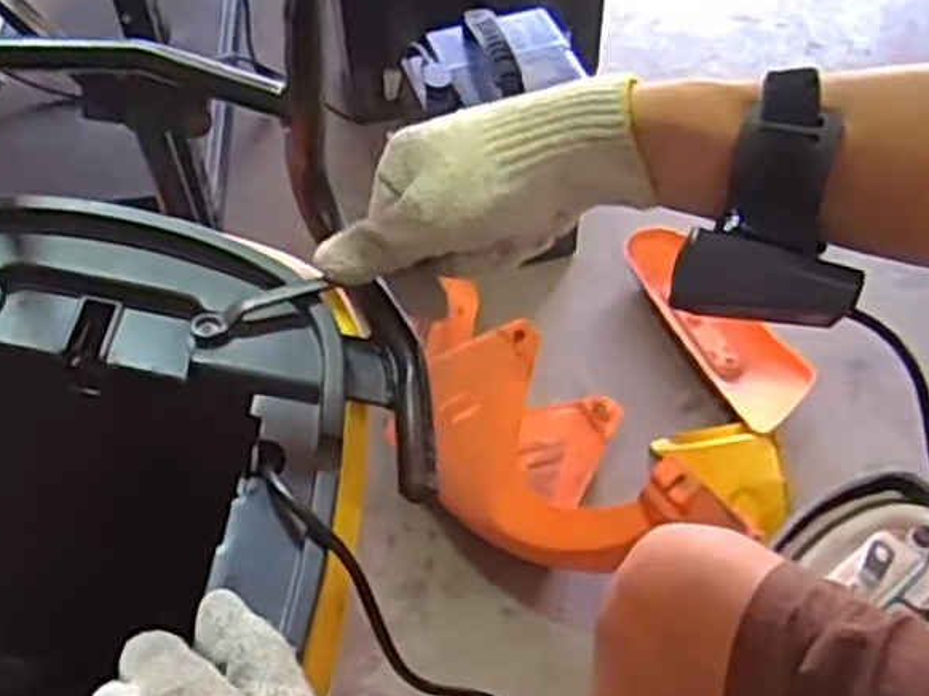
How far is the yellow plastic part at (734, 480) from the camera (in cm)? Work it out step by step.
Edge pixels: (652, 440), (776, 531)
True size ~ 15.9 cm
Size in pixels = sqrt((776 - 652)**2 + (531 - 440)**2) = 154 px
Focal length ~ 1010 px
Depth = focal length * true size / size in pixels = 1010 * 15.9 / 154 = 104.3 cm
